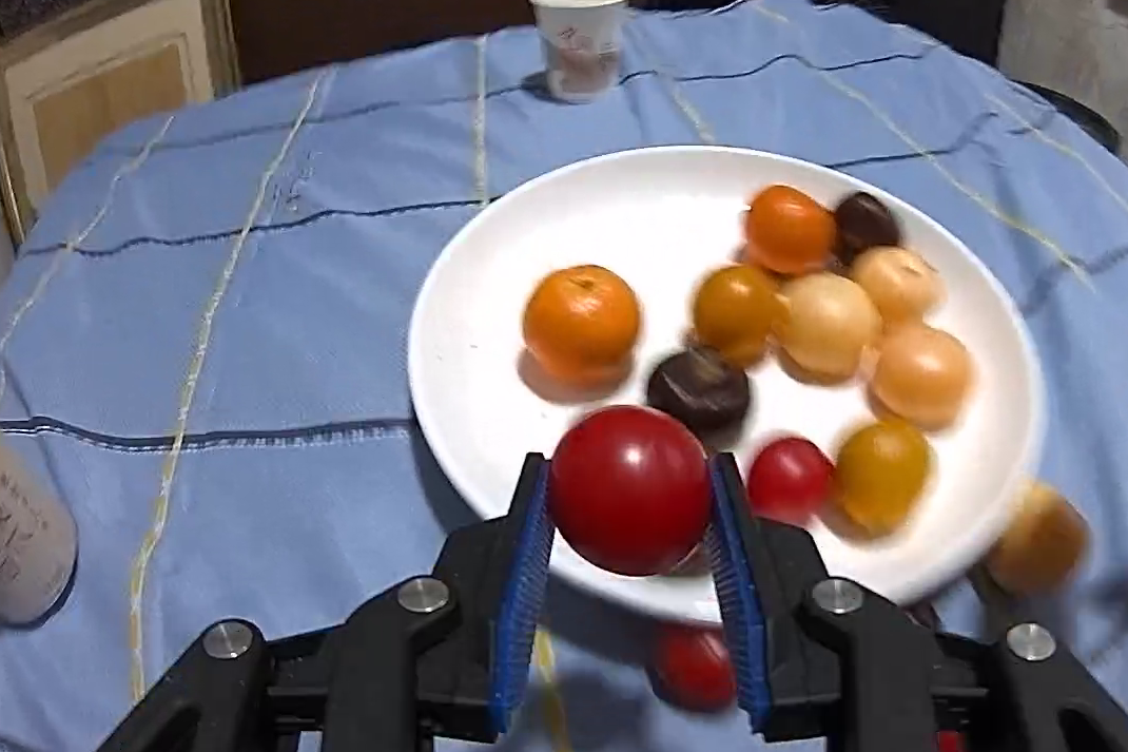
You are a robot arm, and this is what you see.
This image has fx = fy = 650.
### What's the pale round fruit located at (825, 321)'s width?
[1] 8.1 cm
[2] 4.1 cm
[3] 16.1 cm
2

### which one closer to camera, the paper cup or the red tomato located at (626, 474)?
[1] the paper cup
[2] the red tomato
2

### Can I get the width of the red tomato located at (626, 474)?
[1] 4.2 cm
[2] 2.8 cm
2

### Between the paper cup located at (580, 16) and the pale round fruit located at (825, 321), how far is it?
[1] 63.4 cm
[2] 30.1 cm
2

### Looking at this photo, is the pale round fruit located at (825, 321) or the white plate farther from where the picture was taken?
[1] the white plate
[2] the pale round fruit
1

